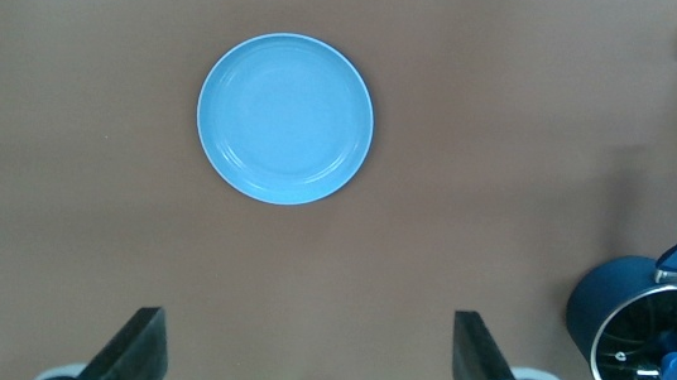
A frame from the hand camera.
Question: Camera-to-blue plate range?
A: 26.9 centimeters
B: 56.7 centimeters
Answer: B

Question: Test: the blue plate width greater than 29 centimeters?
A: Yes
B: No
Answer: B

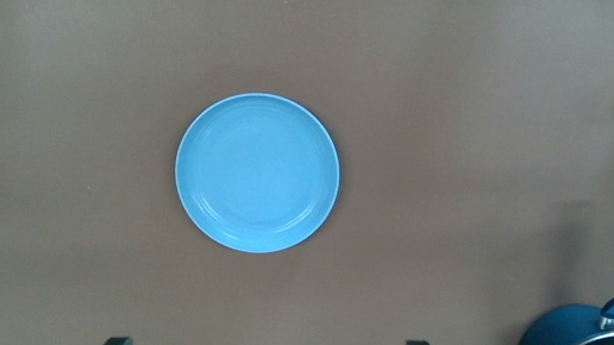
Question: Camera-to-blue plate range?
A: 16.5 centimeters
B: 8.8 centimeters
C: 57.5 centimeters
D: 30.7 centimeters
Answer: C

